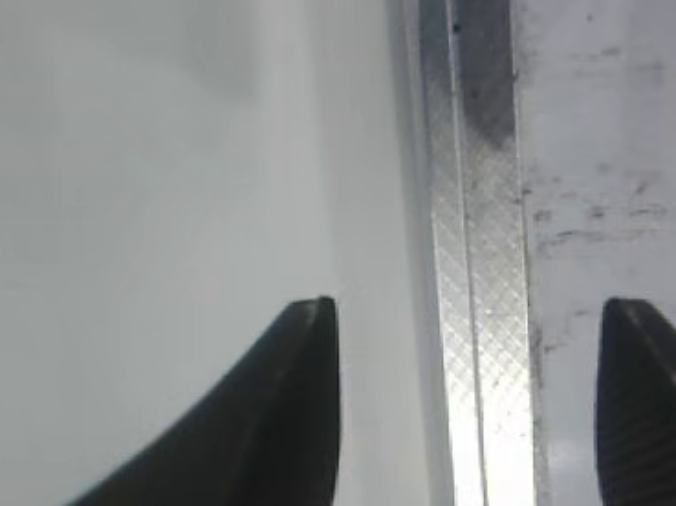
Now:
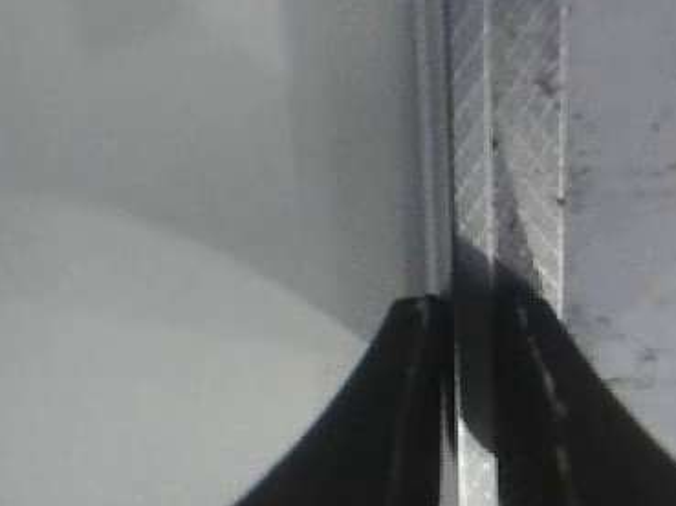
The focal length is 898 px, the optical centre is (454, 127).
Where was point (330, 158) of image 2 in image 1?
[336, 44]
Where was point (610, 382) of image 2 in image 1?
[567, 234]
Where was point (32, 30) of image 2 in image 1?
out of view
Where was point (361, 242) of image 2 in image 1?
[363, 113]
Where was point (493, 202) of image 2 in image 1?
[461, 76]
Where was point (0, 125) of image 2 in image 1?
[97, 12]
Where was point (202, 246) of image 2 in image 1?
[242, 111]
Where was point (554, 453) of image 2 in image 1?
on the gripper
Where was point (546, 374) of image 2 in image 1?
on the gripper
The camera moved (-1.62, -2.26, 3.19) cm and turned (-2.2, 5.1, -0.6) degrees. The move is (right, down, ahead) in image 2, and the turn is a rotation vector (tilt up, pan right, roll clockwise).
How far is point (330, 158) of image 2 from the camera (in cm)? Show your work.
Match in image 1: (336, 44)
Lens distortion: small
Corrected for the turn = (336, 44) rotated by (2.2, -5.1, 0.6) degrees = (254, 6)
Disparity in y = 6 - 158 = -152 px
Pixels from centre = 6 - 127 = -121 px
Depth = (focal length · move down - pixels from centre · move ahead) / disparity = (898 · (-2.26) - (-121) · 3.19) / (-152) = (-2029.48 - (-385.99)) / (-152) = -1643.49 / (-152) = 10.8 cm
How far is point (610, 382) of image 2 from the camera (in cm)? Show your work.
Match in image 1: (567, 234)
Lens distortion: small
Corrected for the turn = (567, 234) rotated by (2.2, -5.1, 0.6) degrees = (485, 199)
Disparity in y = 199 - 382 = -183 px
Pixels from centre = 199 - 127 = 72 px
Depth = (focal length · move down - pixels from centre · move ahead) / disparity = (898 · (-2.26) - 72 · 3.19) / (-183) = (-2029.48 - 229.68) / (-183) = -2259.16 / (-183) = 12.3 cm
